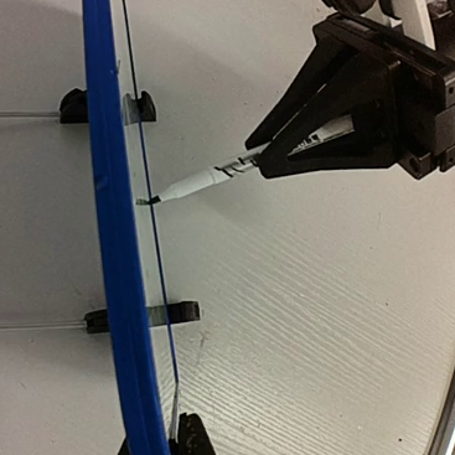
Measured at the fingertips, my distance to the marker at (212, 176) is 14.0 cm.
